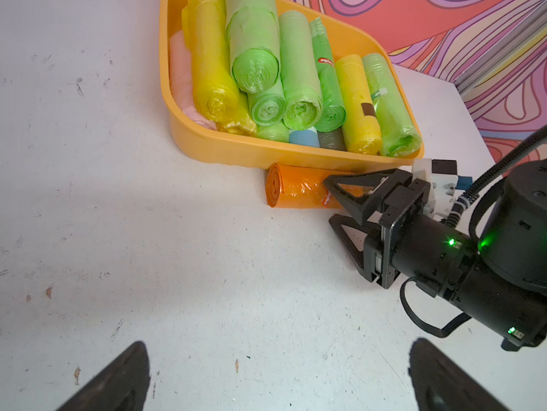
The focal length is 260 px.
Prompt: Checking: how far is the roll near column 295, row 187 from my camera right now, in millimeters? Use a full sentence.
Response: In camera coordinates, the roll near column 295, row 187 has a depth of 292mm.

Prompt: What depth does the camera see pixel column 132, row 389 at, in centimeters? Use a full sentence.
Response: Pixel column 132, row 389 lies at roughly 8.6cm from the camera.

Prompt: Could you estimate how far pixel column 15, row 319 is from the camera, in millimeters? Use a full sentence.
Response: The camera sees pixel column 15, row 319 at a depth of 195mm.

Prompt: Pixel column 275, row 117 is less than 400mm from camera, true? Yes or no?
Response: Yes

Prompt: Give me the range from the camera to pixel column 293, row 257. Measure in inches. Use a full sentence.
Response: Pixel column 293, row 257 lies at roughly 12.0in from the camera.

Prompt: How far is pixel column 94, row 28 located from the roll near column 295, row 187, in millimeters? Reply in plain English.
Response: Straight-line distance, pixel column 94, row 28 to the roll near column 295, row 187: 303mm.

